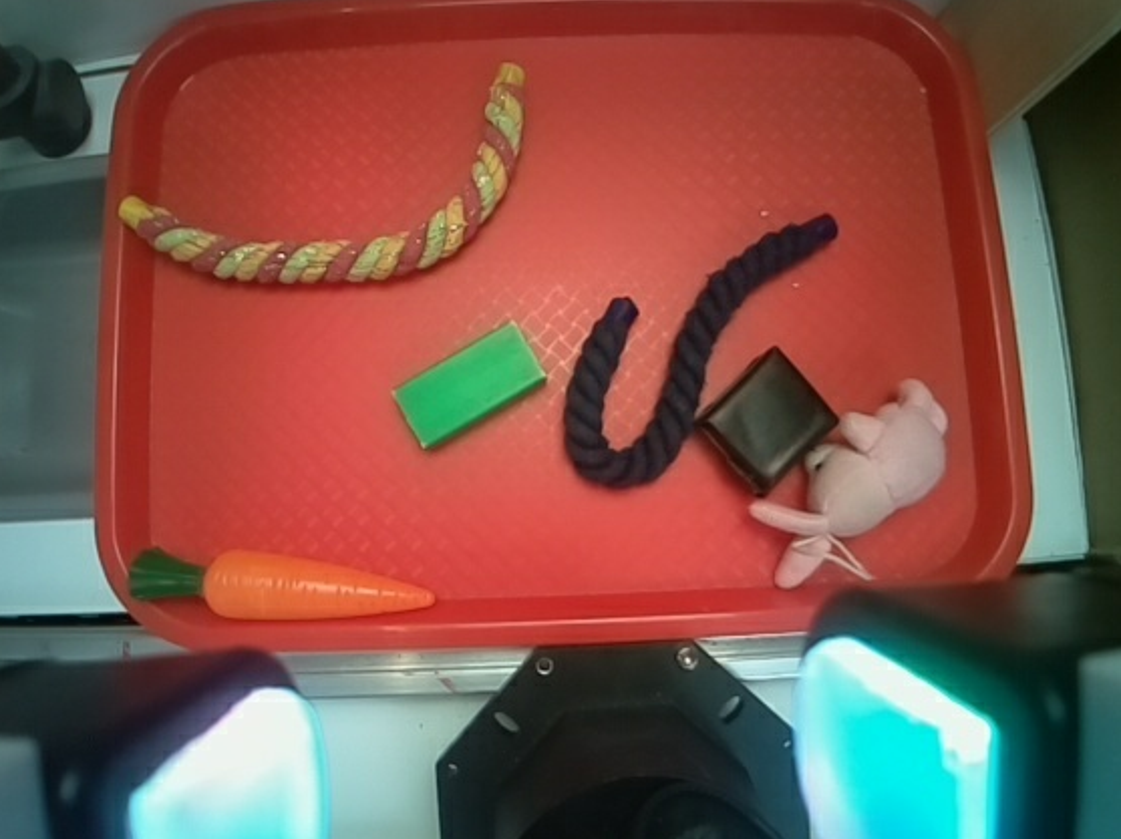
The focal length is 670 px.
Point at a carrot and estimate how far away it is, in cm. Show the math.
Position in the image: (286, 588)
Opposite edges: (130, 577), (433, 600)
Size in the image = √((433 − 130)² + (600 − 577)²) = 304 px
Actual size ≈ 11.9 cm
Distance = focal length × actual size / size in the image = 670 × 11.9 / 304 = 26.2 cm
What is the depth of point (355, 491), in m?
0.277
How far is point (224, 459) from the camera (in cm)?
27.7
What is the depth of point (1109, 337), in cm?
27.4
